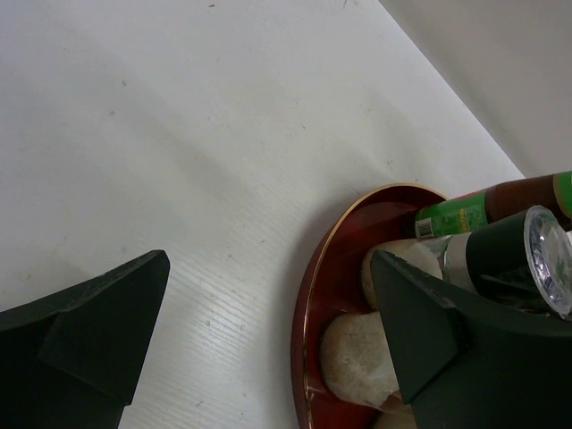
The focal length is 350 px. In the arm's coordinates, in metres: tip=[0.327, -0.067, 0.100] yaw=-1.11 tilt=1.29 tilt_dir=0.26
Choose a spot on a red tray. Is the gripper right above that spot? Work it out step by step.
Red tray: at (331, 290)
Where the gripper would land: (191, 285)
Error right in the picture ≈ 0.110 m
Error up in the picture ≈ 0.005 m
Picture right, in the arm's axes = (cos(yaw), sin(yaw)) = (cos(-1.11), sin(-1.11)) = (0.445, -0.896)
Picture up, in the arm's axes = (-sin(yaw), cos(yaw)) = (0.896, 0.445)
Move = error right × picture right + error up × picture up = 0.110 × (0.445, -0.896) + 0.005 × (0.896, 0.445) = (0.053, -0.096) m
Goal = tip + move = (0.327, -0.067) + (0.053, -0.096) = (0.380, -0.163) m
Length of the move = √(0.053² + (-0.096)²) = 0.110 m
Lined up (within 0.02 m)? 0.110 ≥ 0.02, so no
